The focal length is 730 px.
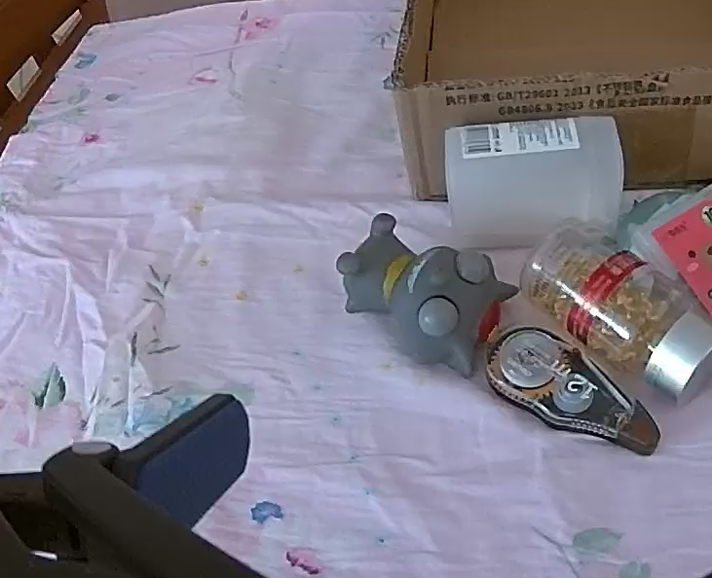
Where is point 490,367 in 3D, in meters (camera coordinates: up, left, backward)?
(-0.035, -0.059, -0.316)

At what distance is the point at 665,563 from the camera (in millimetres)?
250

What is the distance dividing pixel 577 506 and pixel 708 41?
1.146 ft

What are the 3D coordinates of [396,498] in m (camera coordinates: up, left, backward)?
(-0.087, -0.015, -0.292)

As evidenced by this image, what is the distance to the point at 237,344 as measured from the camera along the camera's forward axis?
358mm

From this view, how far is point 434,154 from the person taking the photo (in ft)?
1.223

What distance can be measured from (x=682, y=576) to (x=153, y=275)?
30.2 cm

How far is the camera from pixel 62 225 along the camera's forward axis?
1.421 feet

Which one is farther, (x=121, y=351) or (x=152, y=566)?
(x=121, y=351)

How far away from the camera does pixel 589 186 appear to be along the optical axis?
1.057 ft

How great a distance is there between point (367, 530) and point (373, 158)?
228mm

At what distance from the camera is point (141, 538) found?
0.078 m

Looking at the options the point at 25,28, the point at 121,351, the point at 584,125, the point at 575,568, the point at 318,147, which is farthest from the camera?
the point at 25,28

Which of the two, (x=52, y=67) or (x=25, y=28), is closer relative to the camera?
(x=52, y=67)

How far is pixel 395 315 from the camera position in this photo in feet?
1.062

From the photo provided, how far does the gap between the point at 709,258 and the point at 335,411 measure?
0.611 ft

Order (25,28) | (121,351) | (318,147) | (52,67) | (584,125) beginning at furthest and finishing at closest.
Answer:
(25,28)
(52,67)
(318,147)
(121,351)
(584,125)

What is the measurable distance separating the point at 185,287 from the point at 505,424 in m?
0.185

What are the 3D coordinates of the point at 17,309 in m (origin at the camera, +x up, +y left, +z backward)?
(-0.015, 0.201, -0.395)

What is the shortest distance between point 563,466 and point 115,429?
0.206 metres

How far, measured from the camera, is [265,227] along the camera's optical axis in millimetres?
404

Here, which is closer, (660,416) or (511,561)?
(511,561)

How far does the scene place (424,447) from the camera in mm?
305
